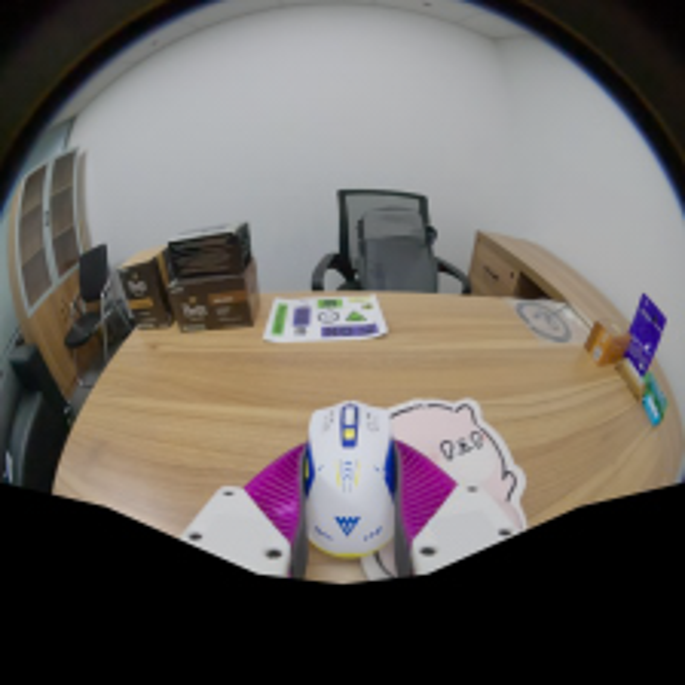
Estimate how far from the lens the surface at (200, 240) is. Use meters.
0.360
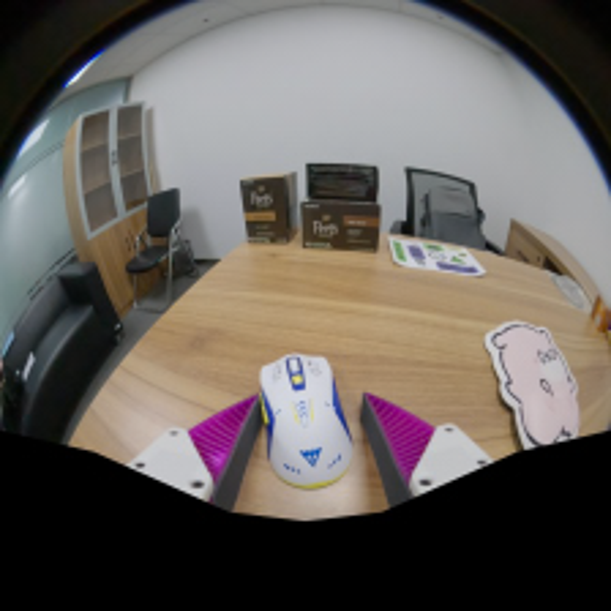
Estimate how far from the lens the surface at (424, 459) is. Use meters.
0.072
